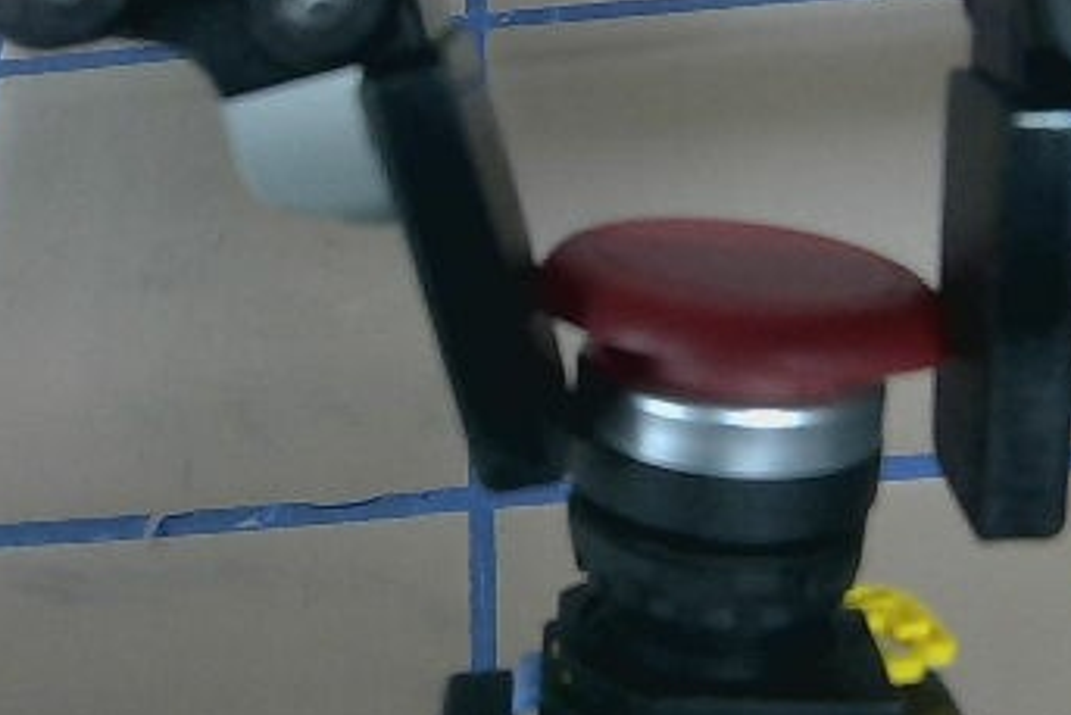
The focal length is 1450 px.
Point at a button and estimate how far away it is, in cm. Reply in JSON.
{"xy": [741, 304], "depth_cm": 12.9}
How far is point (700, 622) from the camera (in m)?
0.133
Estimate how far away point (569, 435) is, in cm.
13.5
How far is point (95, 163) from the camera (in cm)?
66.8
